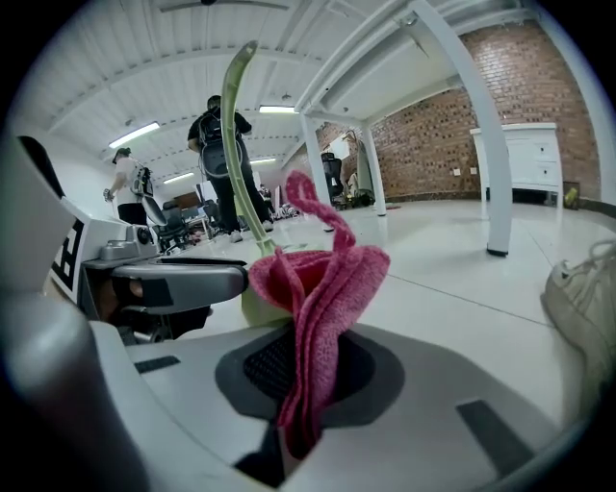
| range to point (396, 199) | 2.4 meters |
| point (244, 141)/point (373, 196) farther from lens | point (244, 141) |
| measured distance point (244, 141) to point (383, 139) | 4.2 meters |
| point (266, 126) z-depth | 3.4 meters |
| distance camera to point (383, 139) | 2.1 meters |
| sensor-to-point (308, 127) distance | 0.7 meters |
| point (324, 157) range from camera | 2.4 meters |
